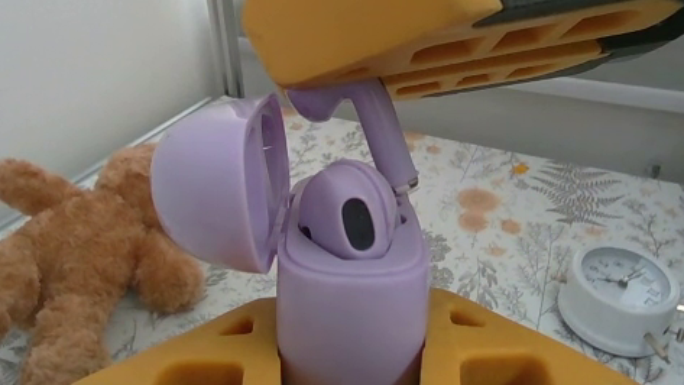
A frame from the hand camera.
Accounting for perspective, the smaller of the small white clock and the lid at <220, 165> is the lid.
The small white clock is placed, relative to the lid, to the right in this shot.
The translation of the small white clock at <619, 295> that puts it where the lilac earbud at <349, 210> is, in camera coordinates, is 219 millimeters to the left, 129 millimeters up and 371 millimeters back.
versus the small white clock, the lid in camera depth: closer
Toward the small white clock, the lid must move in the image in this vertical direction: down.
